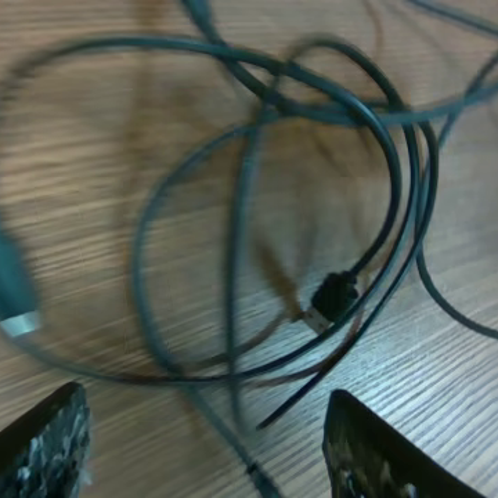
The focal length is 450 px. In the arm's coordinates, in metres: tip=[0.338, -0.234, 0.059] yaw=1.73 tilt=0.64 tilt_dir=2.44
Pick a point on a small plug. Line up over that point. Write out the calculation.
Small plug: at (336, 295)
Spot straight below the gripper: (108, 335)
Error right in the picture ≈ 0.105 m
Error up in the picture ≈ 0.008 m
Picture right, in the arm's axes = (cos(yaw), sin(yaw)) = (cos(1.73), sin(1.73)) = (-0.159, 0.987)
Picture up, in the arm's axes = (-sin(yaw), cos(yaw)) = (-0.987, -0.159)
Move = error right · picture right + error up · picture up = 0.105 · (-0.159, 0.987) + 0.008 · (-0.987, -0.159) = (-0.025, 0.102) m
Goal = tip + move = (0.338, -0.234) + (-0.025, 0.102) = (0.313, -0.132) m
Length of the move = √((-0.025)² + 0.102²) = 0.105 m
Lined up before the move (within 0.02 m)? 0.105 ≥ 0.02, so no
